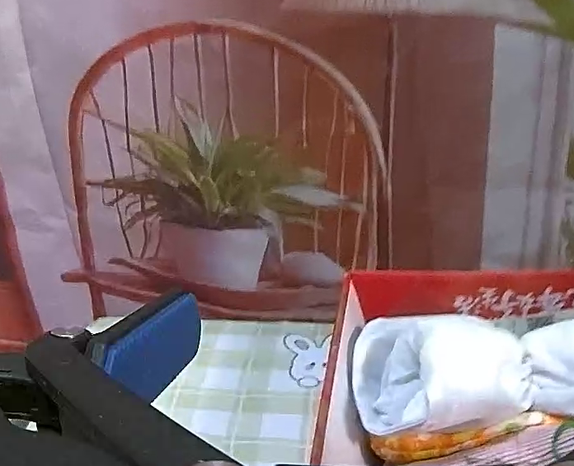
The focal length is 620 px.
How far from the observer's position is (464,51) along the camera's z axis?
1.946 feet

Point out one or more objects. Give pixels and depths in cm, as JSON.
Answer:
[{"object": "red cardboard box", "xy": [515, 283], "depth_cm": 50.1}, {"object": "green checked tablecloth", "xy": [243, 384], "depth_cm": 58.5}, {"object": "rolled white cloth", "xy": [474, 376], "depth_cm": 39.6}]

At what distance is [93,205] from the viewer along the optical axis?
0.724 meters

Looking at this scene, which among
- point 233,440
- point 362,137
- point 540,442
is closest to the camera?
point 540,442

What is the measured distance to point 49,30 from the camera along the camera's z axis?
0.595 m

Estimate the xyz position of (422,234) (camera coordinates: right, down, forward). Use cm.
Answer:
(15.7, 0.3, 70.7)

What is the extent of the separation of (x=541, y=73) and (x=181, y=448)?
610 mm

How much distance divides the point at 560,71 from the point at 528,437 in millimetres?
384

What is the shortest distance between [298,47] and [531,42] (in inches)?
9.61

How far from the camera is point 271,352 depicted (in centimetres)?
62.4

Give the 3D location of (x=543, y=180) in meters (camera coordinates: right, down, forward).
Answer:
(0.283, -0.055, 0.641)

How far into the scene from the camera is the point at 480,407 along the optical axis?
39.0 cm

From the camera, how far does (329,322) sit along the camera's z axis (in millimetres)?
658

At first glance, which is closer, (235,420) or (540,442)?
(540,442)

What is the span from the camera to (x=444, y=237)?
704 millimetres

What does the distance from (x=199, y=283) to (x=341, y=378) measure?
41.1 centimetres

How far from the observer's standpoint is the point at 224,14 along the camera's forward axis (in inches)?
24.72

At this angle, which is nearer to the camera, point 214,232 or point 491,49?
point 491,49
